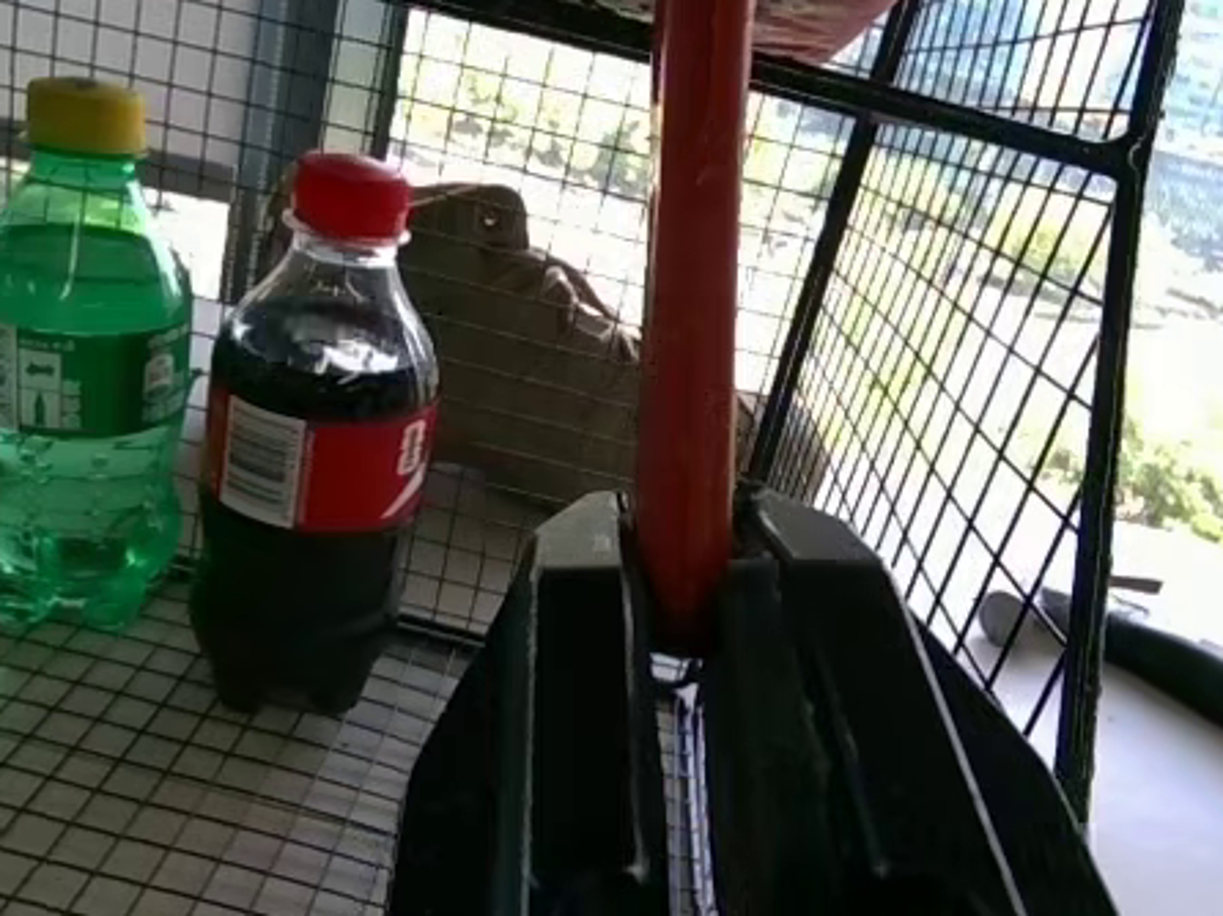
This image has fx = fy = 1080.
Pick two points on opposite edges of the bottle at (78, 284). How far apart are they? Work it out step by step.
Physical size ~ 15.6 cm
Edge pixels: (78, 80), (78, 615)
Size in pixels = 615 - 80 = 535 px
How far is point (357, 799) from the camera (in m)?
0.30
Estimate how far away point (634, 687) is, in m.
0.07
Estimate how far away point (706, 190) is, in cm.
7.5
